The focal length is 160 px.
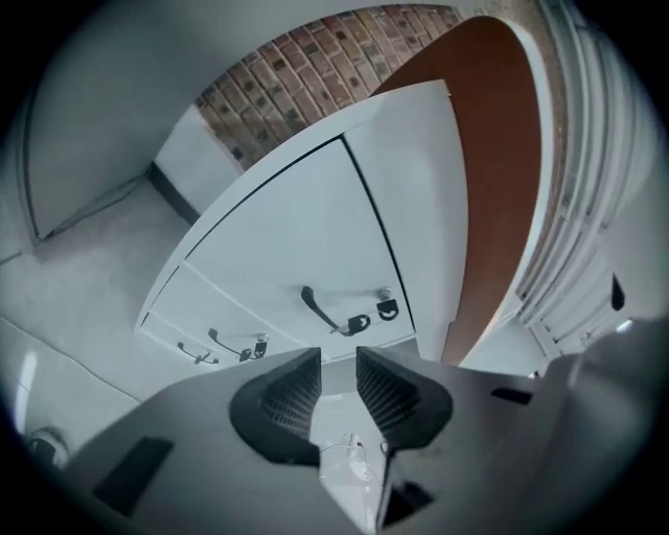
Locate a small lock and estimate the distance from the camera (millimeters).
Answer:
[387,306], 166 millimeters

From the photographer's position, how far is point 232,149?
0.446 meters

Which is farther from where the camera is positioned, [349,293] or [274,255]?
[349,293]

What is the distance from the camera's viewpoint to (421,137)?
7.4 centimetres

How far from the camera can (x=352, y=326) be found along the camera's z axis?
0.167 meters

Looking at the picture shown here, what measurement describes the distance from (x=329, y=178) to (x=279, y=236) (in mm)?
62

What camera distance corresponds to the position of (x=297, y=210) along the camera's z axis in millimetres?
114

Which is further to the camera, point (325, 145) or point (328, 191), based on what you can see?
point (328, 191)

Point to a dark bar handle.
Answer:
(320,310)

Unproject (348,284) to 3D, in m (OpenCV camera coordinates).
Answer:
(0.013, 0.018, 0.166)

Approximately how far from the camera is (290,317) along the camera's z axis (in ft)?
0.663

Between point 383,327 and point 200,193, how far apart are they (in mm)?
835

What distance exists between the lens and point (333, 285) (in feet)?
0.546

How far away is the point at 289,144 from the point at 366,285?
0.144 meters

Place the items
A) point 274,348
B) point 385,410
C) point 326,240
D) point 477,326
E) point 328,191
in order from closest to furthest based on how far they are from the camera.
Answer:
1. point 385,410
2. point 328,191
3. point 326,240
4. point 477,326
5. point 274,348

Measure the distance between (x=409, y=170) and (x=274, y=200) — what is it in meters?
0.097

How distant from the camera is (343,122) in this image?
76mm

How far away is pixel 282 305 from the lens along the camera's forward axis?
0.186m

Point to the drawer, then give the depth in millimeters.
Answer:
[304,241], 132 millimeters

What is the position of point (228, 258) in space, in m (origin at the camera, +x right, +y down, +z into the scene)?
(-0.107, -0.009, 0.139)
